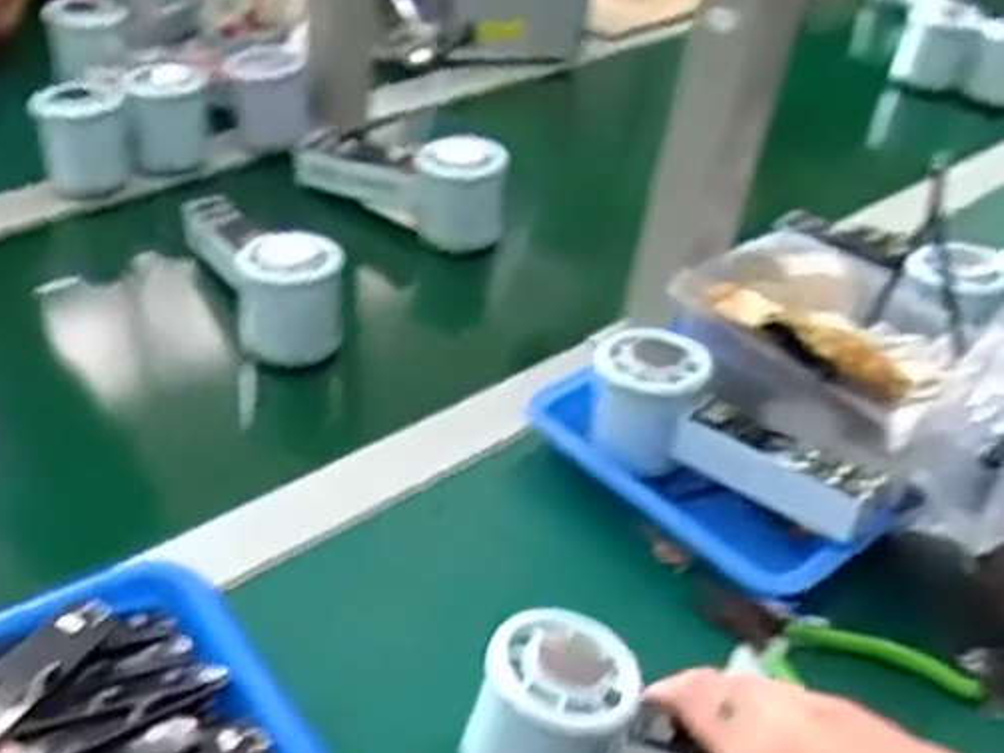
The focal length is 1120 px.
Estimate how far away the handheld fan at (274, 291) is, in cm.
65.6
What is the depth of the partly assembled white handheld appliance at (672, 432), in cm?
56.3
